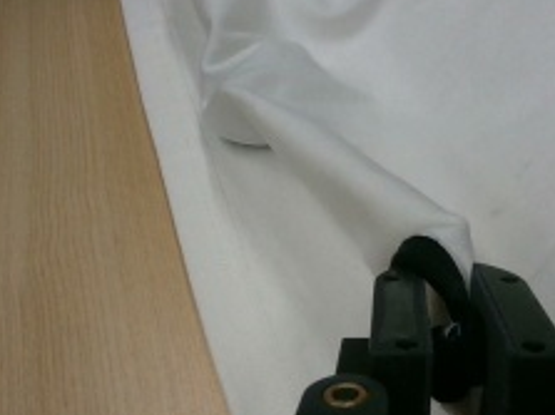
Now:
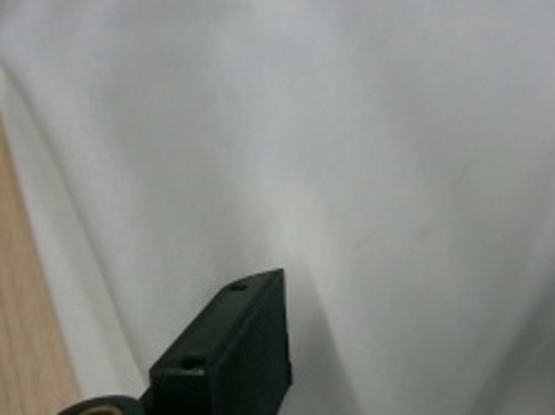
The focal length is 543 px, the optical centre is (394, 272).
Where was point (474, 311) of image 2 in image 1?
hidden
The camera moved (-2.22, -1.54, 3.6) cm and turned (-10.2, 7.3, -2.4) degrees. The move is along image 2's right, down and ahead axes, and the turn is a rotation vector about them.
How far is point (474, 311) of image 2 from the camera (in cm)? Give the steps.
Match in image 1: hidden, so can't triangulate
Estimated depth ≈ 11.5 cm
